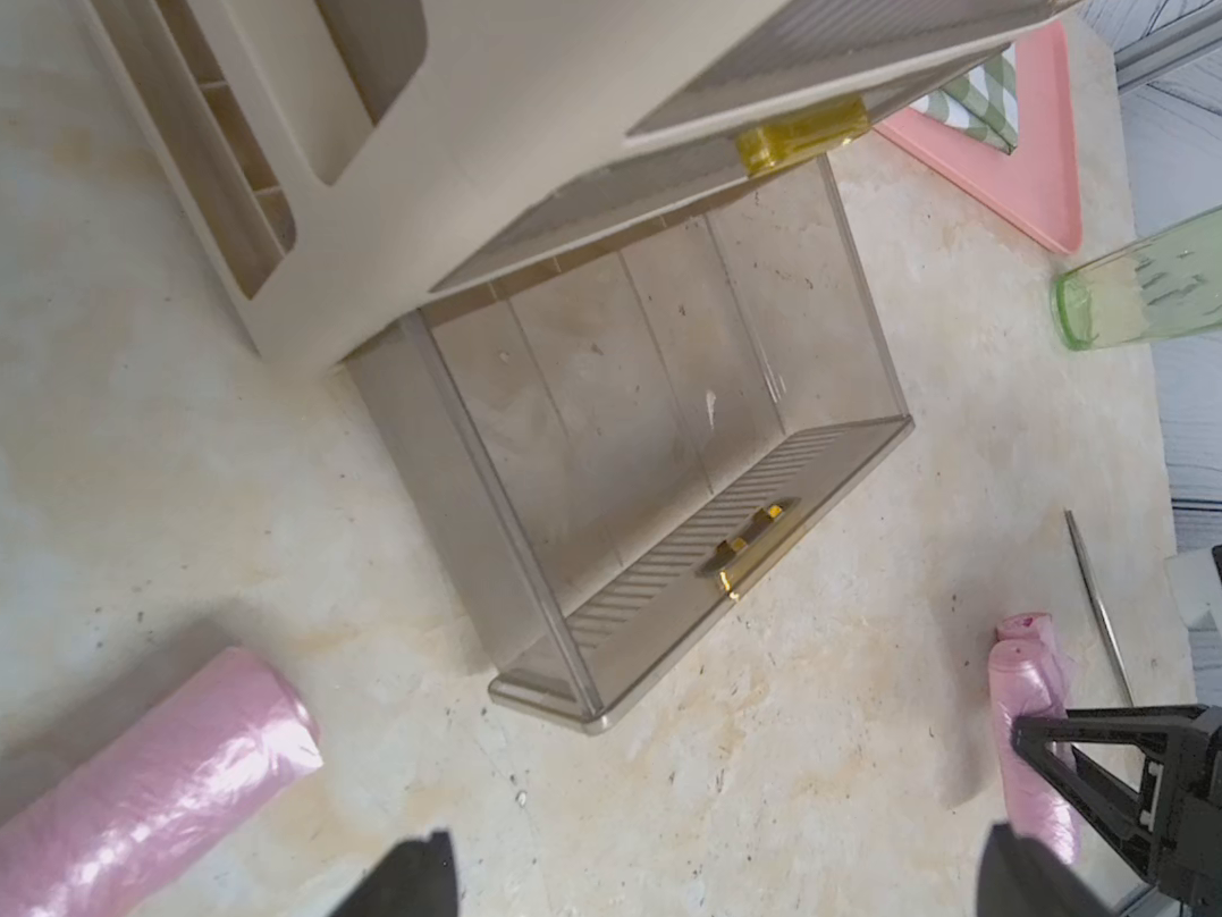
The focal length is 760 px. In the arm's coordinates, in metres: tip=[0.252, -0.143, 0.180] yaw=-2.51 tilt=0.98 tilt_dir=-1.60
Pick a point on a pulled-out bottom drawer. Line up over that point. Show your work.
Pulled-out bottom drawer: pixel (679, 566)
Spot straight below the gripper: (330, 741)
Offset right in the image ~ 0.109 m
Offset up in the image ~ 0.046 m
Image right, in the arm's axes = (cos(yaw), sin(yaw)) = (cos(-2.51), sin(-2.51)) = (-0.807, -0.590)
Image up, in the arm's axes = (-sin(yaw), cos(yaw)) = (0.590, -0.807)
Move = offset right * image right + offset up * image up = 0.109 * (-0.807, -0.590) + 0.046 * (0.590, -0.807) = (-0.061, -0.101) m
Target = tip + move = (0.252, -0.143) + (-0.061, -0.101) = (0.191, -0.244) m
Distance to move = sqrt((-0.061)**2 + (-0.101)**2) = 0.118 m
Already lined up (within 0.02 m)? 0.118 >= 0.02, so no
